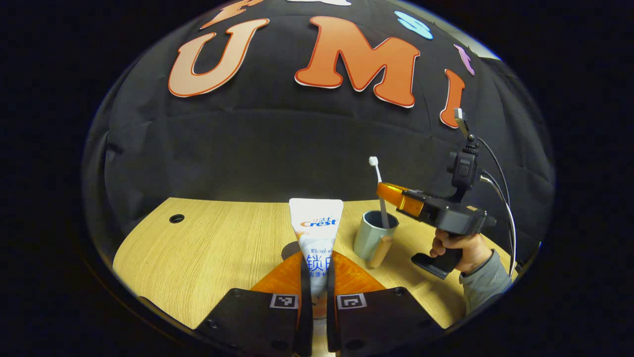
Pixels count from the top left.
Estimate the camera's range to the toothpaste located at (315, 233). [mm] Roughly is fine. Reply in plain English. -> From the viewpoint of this photo, the toothpaste located at (315, 233) is 109 mm away.
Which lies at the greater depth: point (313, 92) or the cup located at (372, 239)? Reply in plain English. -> In terms of distance to the camera, between point (313, 92) and the cup located at (372, 239) the larger belongs to point (313, 92).
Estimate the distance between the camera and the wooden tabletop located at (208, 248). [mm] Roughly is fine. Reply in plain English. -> In camera coordinates, the wooden tabletop located at (208, 248) has a depth of 281 mm.
